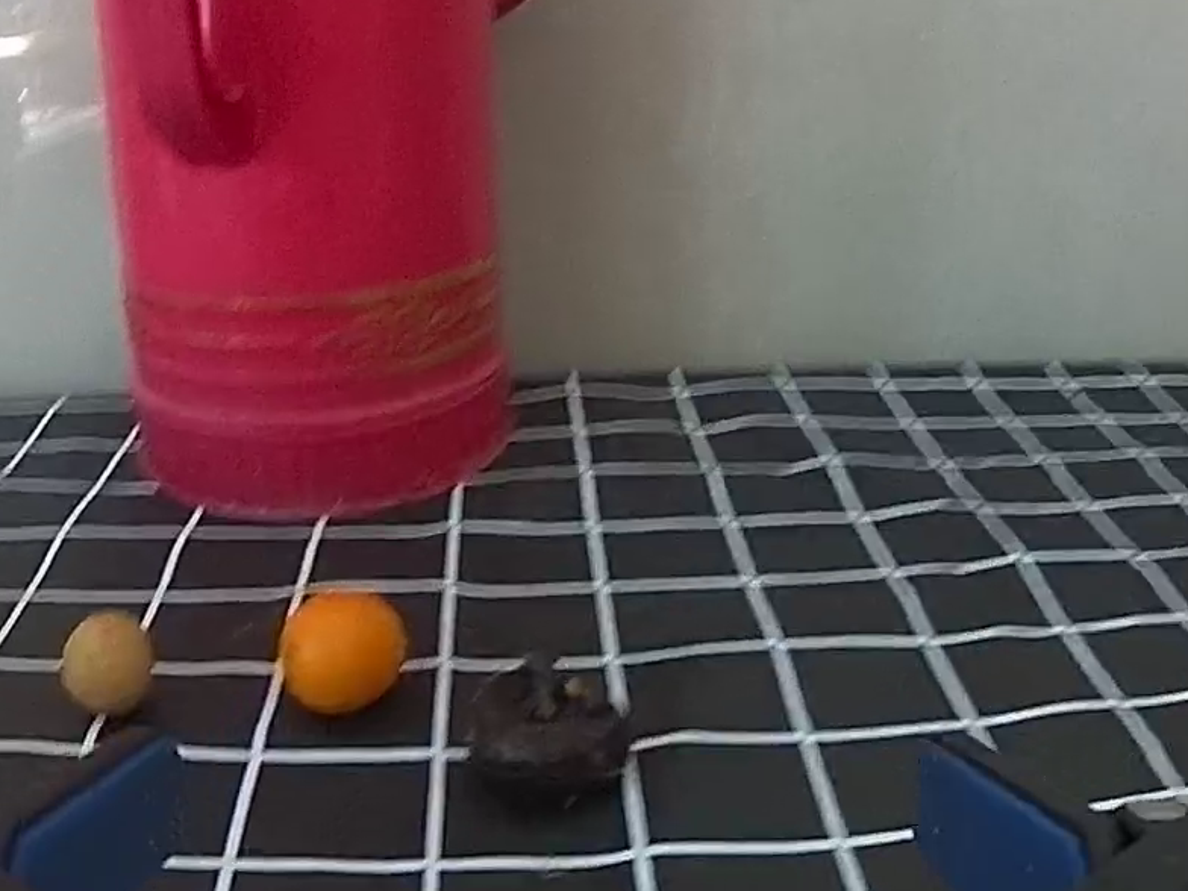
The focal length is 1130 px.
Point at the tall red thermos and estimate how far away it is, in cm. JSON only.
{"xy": [315, 82], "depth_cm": 32.5}
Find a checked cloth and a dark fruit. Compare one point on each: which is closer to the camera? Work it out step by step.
Checked cloth: pixel (1111, 597), depth ~ 32.4 cm
Dark fruit: pixel (546, 738), depth ~ 24.8 cm
Depths: 24.8 < 32.4
Answer: dark fruit
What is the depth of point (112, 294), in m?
0.49
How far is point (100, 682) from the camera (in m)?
0.27
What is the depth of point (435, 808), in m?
0.25
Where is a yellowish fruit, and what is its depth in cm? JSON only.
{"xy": [106, 658], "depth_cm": 26.9}
